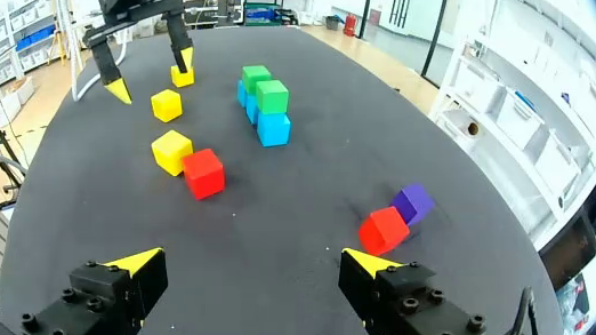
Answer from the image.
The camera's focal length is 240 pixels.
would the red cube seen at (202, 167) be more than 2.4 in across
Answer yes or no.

No

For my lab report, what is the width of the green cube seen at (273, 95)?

Around 3.3 cm

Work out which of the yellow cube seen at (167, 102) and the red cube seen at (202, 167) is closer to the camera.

The red cube

